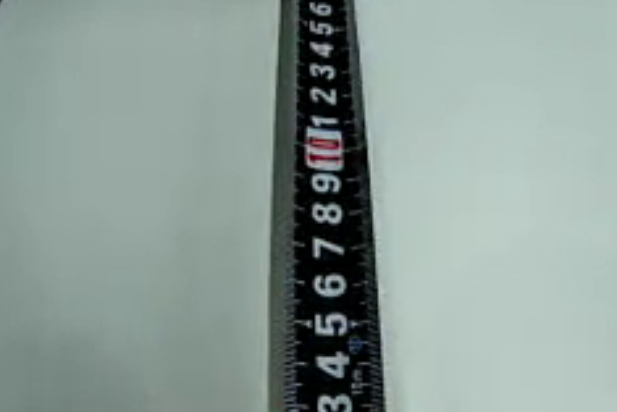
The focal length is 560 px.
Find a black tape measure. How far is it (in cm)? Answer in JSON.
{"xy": [332, 342], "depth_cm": 11.9}
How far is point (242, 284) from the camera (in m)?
0.15
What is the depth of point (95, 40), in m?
0.18
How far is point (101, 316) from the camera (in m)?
0.14
